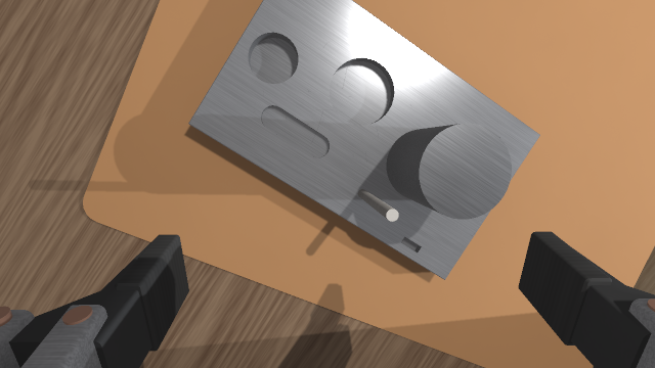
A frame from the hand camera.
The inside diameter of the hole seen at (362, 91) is 1.5 inches.
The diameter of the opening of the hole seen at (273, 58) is 1.1 inches.
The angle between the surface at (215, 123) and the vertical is 90 degrees.
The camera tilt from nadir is 8 degrees.
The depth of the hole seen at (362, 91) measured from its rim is 0.3 inches.
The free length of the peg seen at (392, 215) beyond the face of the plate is 2.5 inches.
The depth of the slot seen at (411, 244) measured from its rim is 0.2 inches.
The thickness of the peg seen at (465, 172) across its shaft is 1.7 inches.
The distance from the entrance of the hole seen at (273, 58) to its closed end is 0.4 inches.
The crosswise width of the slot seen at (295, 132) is 0.5 inches.
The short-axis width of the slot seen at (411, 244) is 0.2 inches.
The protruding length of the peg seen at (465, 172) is 2.1 inches.
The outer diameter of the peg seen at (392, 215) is 0.2 inches.
